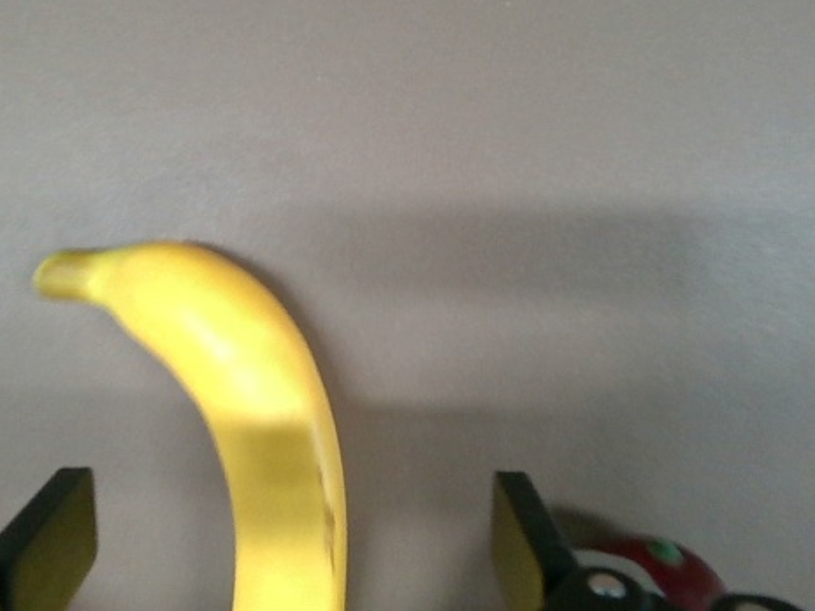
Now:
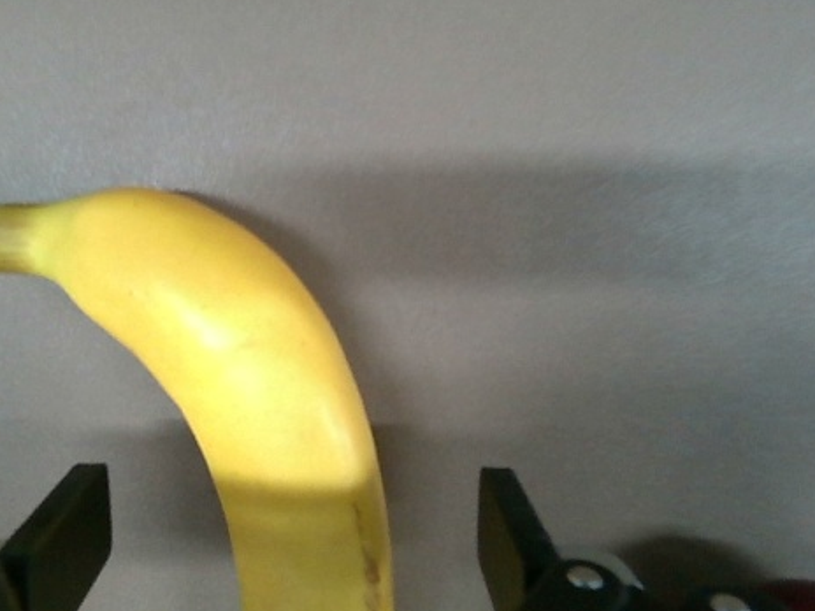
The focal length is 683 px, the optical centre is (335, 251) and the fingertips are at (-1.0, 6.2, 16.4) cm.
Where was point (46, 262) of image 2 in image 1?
[101, 293]
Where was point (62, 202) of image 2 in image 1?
[114, 250]
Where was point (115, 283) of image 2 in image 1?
[152, 311]
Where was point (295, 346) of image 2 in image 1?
[280, 360]
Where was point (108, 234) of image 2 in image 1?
[148, 275]
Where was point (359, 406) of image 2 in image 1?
[325, 405]
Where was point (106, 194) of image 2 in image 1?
[146, 246]
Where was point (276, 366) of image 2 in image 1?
[266, 373]
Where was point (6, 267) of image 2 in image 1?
[70, 295]
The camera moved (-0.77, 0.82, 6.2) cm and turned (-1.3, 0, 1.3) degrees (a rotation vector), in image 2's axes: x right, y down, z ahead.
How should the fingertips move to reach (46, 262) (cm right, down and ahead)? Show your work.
Same point in image 1: (101, 293)
Lens distortion: small
Corrected for the turn = (101, 293) rotated by (1.3, 0, -1.3) degrees = (102, 283)
Parallax in x = 102 − 46 = 56 px
Pixels from centre = 102 − 335 = -233 px
Depth = (focal length × move right − pixels from centre × move ahead) / parallax = (683 × (-0.77) − (-233) × 6.2) / 56 = (-525.91 − (-1444.6)) / 56 = 918.69 / 56 = 16.4 cm
Right of the camera = (x − centre x) × depth / focal length = (46 − 335) × 16.4 / 683 = -6.9 cm
Down from the camera = (y − centre y) × depth / focal length = (262 − 251) × 16.4 / 683 = 0.3 cm
From the fingertips = (right, down, depth) − fingertips = (-6.9, 0.3, 16.4) − (-1.0, 6.2, 16.4) = (-5.9, -5.9, 0.0) cm
Would the fingertips close on that exact spot? no
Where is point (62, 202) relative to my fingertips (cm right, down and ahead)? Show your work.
Same point in image 1: (114, 250)
Lens distortion: small
Corrected for the turn = (114, 250) rotated by (1.3, 0, -1.3) degrees = (114, 240)
Parallax in x = 114 − 62 = 52 px
Pixels from centre = 114 − 335 = -221 px
Depth = (focal length × move right − pixels from centre × move ahead) / parallax = (683 × (-0.77) − (-221) × 6.2) / 52 = (-525.91 − (-1370.2)) / 52 = 844.29 / 52 = 16.2 cm
Right of the camera = (x − centre x) × depth / focal length = (62 − 335) × 16.2 / 683 = -6.5 cm
Down from the camera = (y − centre y) × depth / focal length = (202 − 251) × 16.2 / 683 = -1.2 cm
From the fingertips = (right, down, depth) − fingertips = (-6.5, -1.2, 16.2) − (-1.0, 6.2, 16.4) = (-5.5, -7.4, -0.2) cm
Would the fingertips close on that exact spot? no
